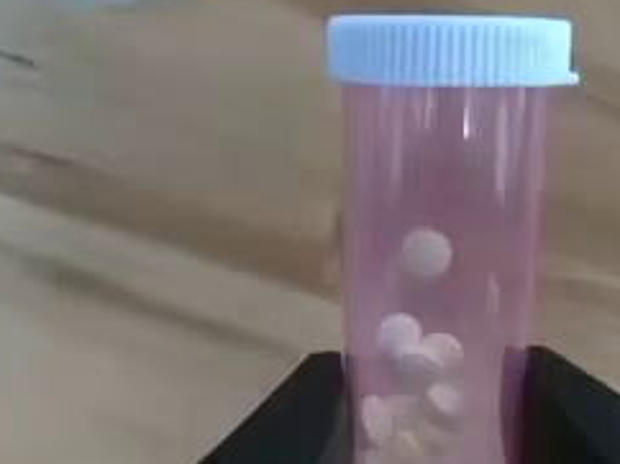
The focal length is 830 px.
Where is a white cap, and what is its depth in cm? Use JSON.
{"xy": [388, 49], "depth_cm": 8.3}
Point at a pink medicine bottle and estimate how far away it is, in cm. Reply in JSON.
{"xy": [447, 78], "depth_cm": 8.3}
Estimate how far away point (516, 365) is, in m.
0.102
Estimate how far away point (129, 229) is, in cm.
13.8
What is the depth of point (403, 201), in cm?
9.6
